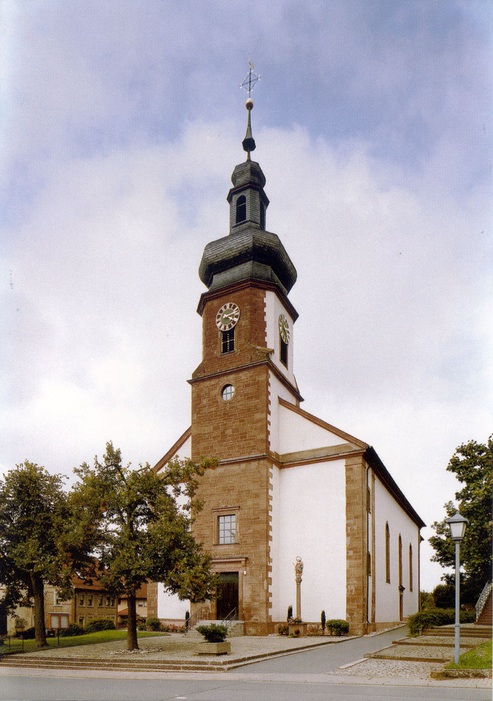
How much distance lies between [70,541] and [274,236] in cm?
2055

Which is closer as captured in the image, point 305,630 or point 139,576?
point 139,576

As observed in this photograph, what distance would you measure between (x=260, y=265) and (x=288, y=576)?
16.4 metres

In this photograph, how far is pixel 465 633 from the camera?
2386 centimetres

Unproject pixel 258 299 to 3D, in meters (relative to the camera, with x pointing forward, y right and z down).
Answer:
(33.66, 0.67, -2.76)

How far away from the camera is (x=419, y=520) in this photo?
178ft

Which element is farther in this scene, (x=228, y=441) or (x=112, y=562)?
(x=228, y=441)

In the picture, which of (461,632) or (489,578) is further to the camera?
(489,578)

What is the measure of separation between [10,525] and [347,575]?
14.6 m

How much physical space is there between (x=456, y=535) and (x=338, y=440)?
15063 millimetres

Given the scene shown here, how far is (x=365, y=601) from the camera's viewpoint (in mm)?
27828

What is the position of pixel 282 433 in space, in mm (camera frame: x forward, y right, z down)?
(32094, 1861, 4254)

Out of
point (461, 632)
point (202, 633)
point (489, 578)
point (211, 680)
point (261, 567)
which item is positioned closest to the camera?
point (211, 680)

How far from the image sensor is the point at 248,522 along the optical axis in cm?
2978

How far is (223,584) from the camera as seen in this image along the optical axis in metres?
29.7

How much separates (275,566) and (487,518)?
12450 mm

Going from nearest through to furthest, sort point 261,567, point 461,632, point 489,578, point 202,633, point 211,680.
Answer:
1. point 211,680
2. point 202,633
3. point 461,632
4. point 261,567
5. point 489,578

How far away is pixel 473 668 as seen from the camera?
1398cm

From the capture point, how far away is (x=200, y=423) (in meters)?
33.3

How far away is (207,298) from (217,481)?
10.4 m

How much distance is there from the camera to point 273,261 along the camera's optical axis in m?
34.9

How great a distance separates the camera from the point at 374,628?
96.4 feet

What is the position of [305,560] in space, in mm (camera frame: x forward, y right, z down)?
(29344, 2788, 9894)
